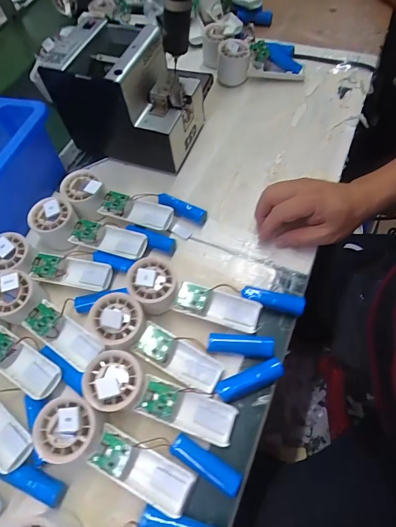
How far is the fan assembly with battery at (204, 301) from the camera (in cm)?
38.4
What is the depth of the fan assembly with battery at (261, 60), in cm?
58.5
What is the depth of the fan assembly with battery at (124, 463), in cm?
31.5
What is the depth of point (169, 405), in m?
0.312
